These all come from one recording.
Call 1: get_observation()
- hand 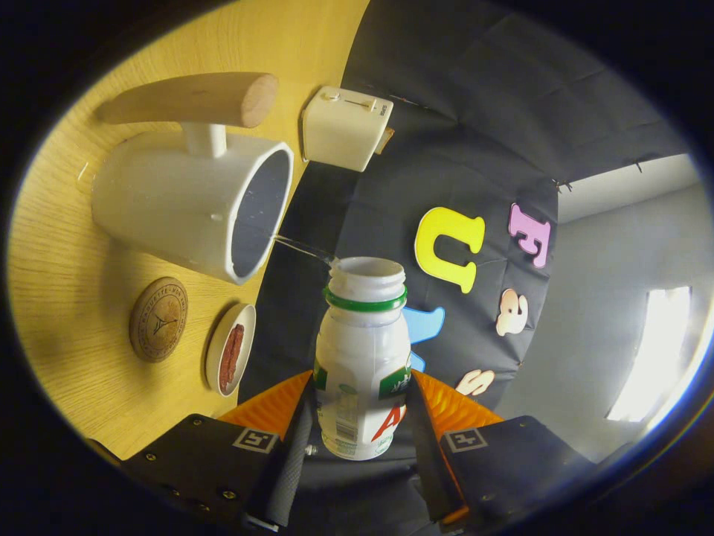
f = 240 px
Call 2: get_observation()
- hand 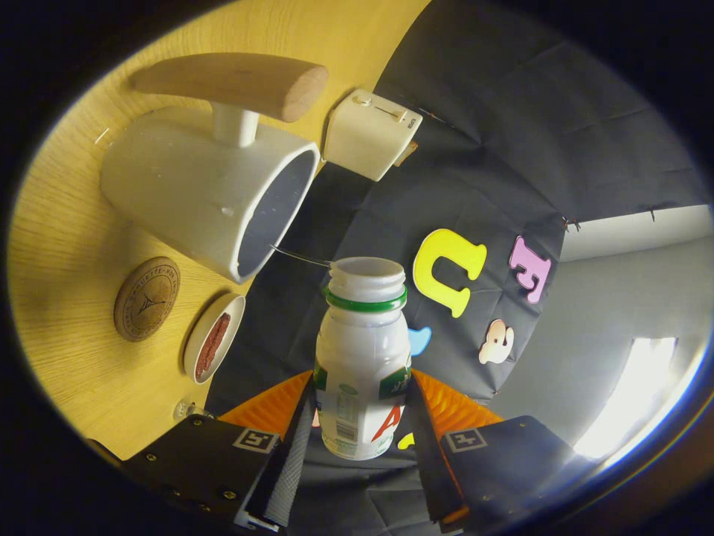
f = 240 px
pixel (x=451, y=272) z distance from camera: 36.4 in.
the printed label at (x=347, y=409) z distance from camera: 4.2 in.
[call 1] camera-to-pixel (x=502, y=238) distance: 39.4 in.
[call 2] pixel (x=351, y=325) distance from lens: 4.1 in.
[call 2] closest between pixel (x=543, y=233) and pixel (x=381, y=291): Pixel (x=381, y=291).
